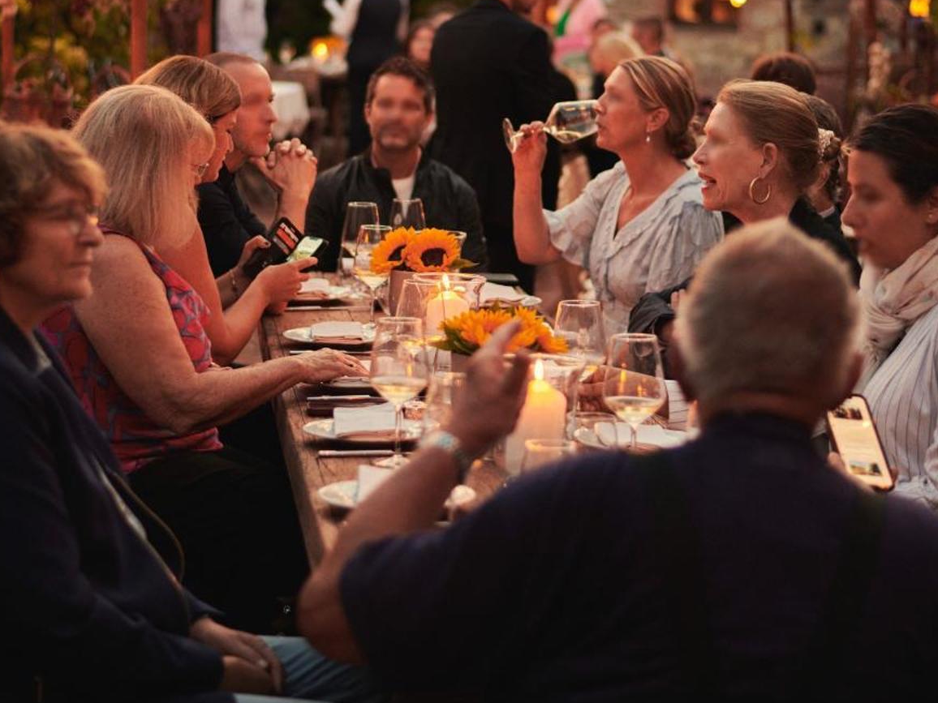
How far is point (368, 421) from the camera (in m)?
3.176
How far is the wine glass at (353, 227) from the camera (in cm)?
457.8
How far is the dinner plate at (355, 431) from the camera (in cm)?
307.4
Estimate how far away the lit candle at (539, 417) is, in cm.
290.2
